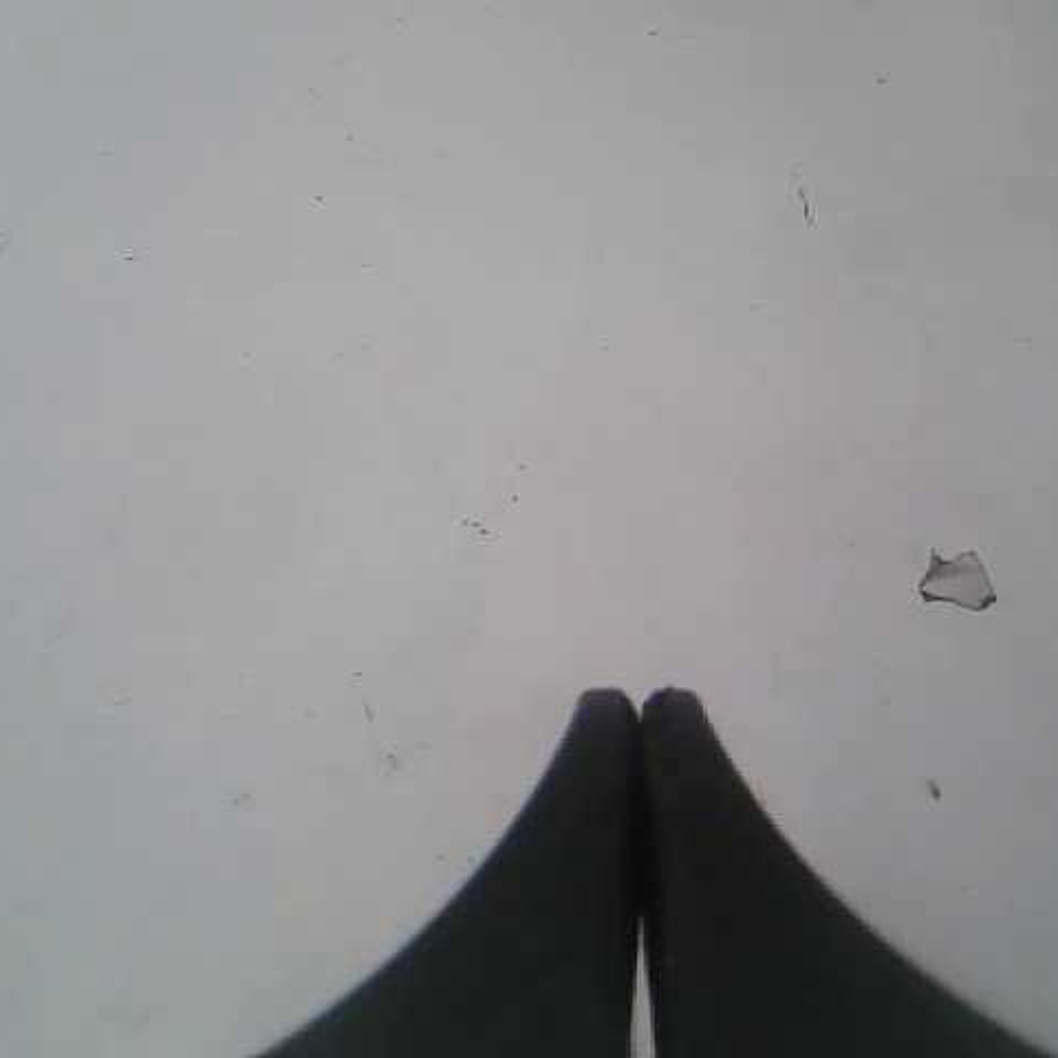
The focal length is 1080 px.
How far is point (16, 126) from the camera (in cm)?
52.2
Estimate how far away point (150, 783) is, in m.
0.26
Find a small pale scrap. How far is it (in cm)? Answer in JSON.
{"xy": [957, 578], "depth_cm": 31.3}
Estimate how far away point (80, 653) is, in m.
0.29
